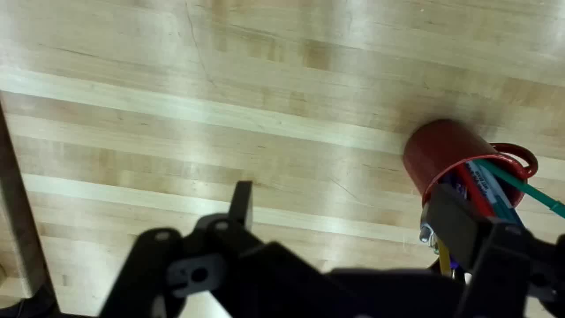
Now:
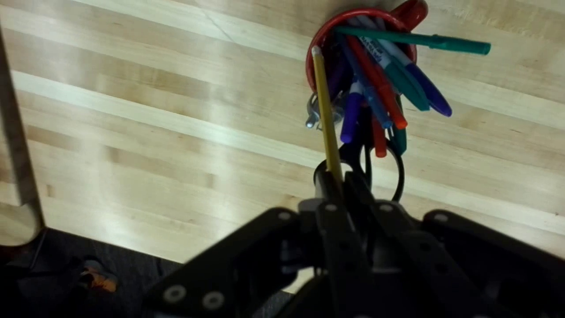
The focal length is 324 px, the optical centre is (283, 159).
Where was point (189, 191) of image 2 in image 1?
hidden
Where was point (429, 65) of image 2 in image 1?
hidden
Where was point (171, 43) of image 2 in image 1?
[202, 138]
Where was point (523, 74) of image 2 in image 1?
[545, 143]
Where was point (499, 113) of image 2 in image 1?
hidden
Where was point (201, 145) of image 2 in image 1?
hidden
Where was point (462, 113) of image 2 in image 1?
hidden
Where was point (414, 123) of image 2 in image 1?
hidden
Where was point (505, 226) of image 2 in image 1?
hidden
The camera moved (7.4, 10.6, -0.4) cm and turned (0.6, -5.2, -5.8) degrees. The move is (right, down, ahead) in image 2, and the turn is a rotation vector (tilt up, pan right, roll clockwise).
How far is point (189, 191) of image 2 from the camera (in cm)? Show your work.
In image 1: hidden, so can't triangulate
Depth by eye ≈ 48.5 cm
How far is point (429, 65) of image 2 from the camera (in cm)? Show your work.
In image 1: hidden, so can't triangulate
Depth by eye ≈ 34.9 cm
